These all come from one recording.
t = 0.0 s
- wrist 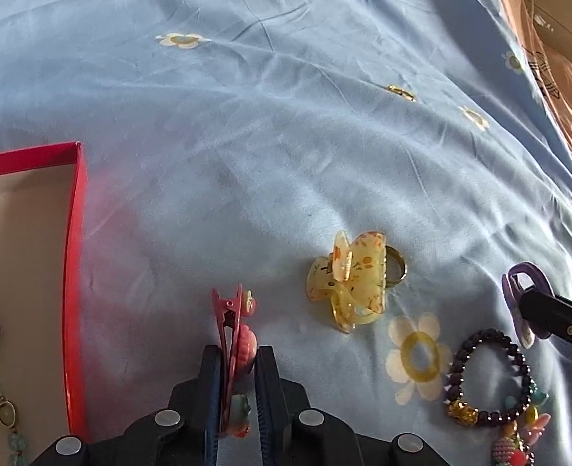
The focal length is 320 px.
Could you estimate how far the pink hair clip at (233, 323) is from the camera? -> about 12.1 centimetres
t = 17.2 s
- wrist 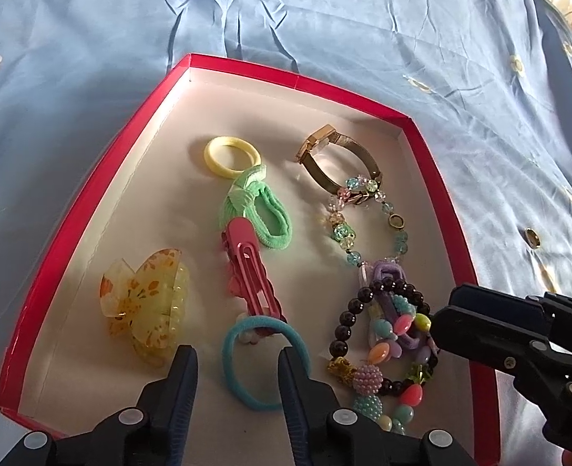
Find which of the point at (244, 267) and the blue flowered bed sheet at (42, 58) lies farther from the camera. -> the blue flowered bed sheet at (42, 58)
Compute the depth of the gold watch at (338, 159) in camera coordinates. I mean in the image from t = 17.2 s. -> about 24.2 centimetres
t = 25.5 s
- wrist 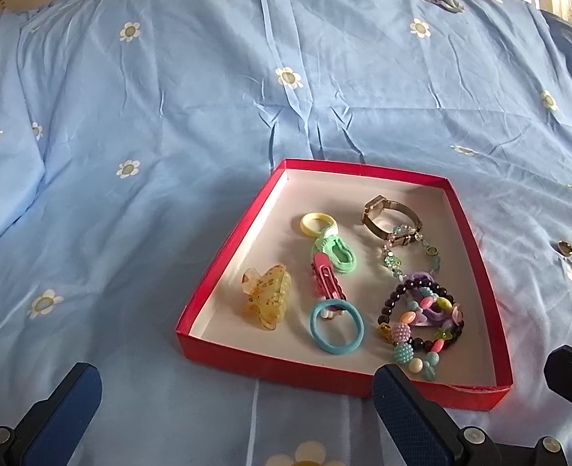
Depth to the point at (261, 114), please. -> about 53.8 centimetres
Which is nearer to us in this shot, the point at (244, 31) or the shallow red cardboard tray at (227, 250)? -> the shallow red cardboard tray at (227, 250)
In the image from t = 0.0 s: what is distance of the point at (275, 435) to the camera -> about 6.9 centimetres
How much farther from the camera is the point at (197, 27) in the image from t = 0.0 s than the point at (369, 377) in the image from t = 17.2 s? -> 14.7 centimetres
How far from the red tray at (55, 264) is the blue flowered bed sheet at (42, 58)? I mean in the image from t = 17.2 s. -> about 34.4 centimetres
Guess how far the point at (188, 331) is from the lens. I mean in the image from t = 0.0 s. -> about 12.4 centimetres
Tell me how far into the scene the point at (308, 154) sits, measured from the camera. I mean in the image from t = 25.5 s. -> about 51.0 centimetres
